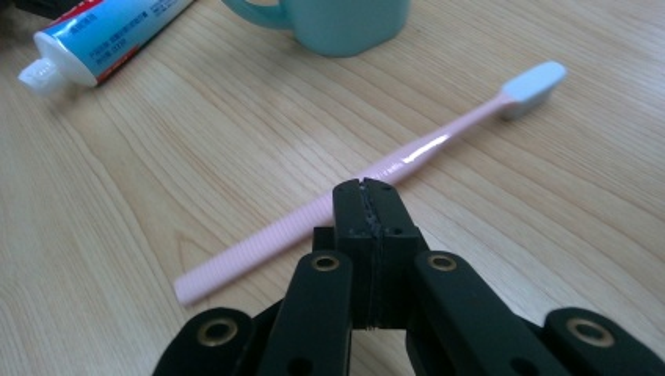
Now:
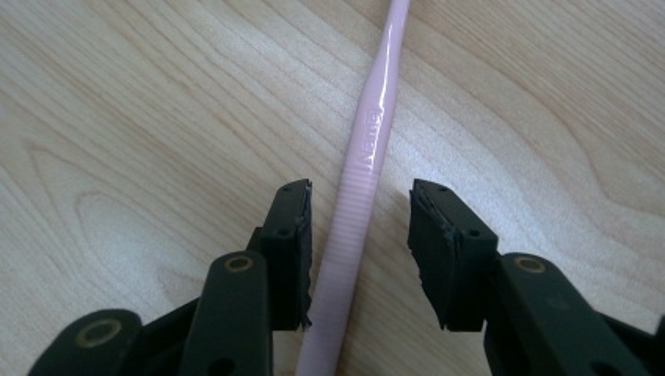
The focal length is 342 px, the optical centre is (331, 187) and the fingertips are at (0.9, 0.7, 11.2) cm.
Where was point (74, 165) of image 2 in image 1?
[213, 255]
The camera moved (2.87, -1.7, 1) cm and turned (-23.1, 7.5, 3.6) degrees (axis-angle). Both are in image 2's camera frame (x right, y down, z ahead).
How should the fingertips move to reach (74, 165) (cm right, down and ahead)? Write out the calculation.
Same point in image 1: (213, 255)
Lens distortion: small
Without the rotation = (213, 255) rotated by (23.1, -7.5, -3.6) degrees = (160, 124)
Parallax in x = 160 − 74 = 86 px
Pixels from centre = 160 − 331 = -171 px
Depth = (focal length × move right − pixels from centre × move ahead) ÷ parallax = (342 × 2.87 − (-171) × 1) ÷ 86 = (981.54 − (-171)) ÷ 86 = 1152.54 ÷ 86 = 13.4 cm
Right of the camera = (x − centre x) × depth ÷ focal length = (74 − 331) × 13.4 ÷ 342 = -10.1 cm
Down from the camera = (y − centre y) × depth ÷ focal length = (165 − 187) × 13.4 ÷ 342 = -0.9 cm
Offset = (right, down, depth) − fingertips = (-10.1, -0.9, 13.4) − (0.9, 0.7, 11.2) = (-11.0, -1.6, 2.2) cm
Is that point where the fingertips would close? no
